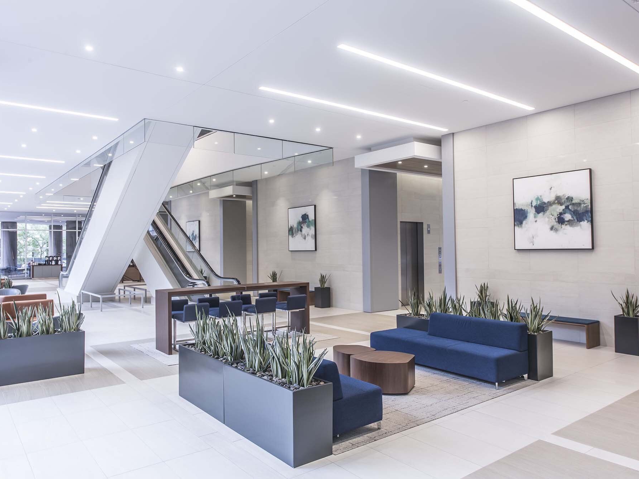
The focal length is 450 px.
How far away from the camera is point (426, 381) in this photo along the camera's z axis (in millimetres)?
5096

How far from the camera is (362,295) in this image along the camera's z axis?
1080 centimetres

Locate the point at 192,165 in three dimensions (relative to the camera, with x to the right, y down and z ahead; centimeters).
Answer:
(-366, -213, 1284)

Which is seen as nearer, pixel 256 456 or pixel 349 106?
pixel 256 456

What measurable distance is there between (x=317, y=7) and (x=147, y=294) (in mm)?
12506

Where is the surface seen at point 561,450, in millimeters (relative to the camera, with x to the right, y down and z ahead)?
(1767, 1547, 3338)

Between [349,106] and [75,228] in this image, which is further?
[75,228]

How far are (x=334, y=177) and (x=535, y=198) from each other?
530 cm

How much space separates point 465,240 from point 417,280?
358 cm

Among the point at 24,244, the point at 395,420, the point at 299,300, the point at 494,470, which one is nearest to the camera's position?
the point at 494,470

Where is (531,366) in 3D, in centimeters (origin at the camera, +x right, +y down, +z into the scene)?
(241, 145, 518)

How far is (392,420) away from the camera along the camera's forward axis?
3.93m

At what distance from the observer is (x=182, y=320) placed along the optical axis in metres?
6.69

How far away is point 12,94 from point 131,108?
1.49 m

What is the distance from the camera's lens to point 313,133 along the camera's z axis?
8.45 m

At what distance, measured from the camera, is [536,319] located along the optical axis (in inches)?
208

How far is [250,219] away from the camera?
16.9 m

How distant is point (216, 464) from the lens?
3.09 meters

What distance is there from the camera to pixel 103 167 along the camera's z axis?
399 inches

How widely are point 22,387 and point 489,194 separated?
755 centimetres

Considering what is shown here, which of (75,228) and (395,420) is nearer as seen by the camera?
(395,420)

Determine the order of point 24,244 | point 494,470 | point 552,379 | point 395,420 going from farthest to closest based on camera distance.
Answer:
point 24,244 > point 552,379 > point 395,420 > point 494,470

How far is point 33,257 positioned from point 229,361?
1010 inches
